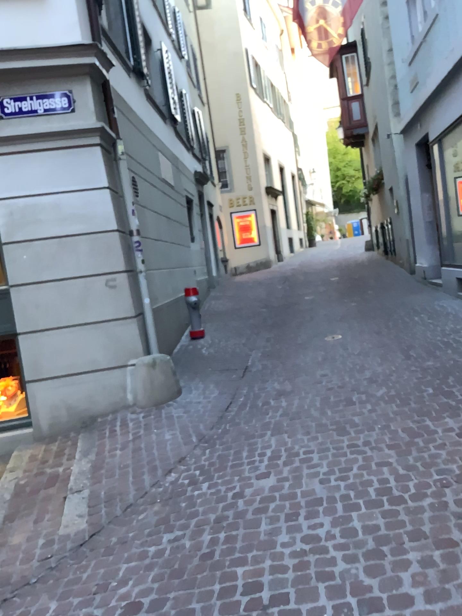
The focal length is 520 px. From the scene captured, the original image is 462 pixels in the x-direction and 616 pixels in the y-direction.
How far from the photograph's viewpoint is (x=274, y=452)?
138 inches

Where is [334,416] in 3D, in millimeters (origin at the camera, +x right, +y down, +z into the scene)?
(780, 858, 3867)

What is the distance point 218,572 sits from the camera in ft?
7.66

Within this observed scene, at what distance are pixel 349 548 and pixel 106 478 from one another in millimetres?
2002

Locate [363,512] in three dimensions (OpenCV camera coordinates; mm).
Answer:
(656, 1039, 2549)

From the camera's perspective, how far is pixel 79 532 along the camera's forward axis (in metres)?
3.12

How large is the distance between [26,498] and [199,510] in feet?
5.05

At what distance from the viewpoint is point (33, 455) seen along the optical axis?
4.58 m

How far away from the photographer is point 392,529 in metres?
2.36

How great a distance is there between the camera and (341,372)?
4840 mm

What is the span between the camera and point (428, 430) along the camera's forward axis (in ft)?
10.8

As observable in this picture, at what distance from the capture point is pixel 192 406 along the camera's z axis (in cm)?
480

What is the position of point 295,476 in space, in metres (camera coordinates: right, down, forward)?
(0.39, 1.04, 3.09)

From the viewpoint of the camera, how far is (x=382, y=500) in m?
2.62

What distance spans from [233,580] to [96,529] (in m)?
1.17
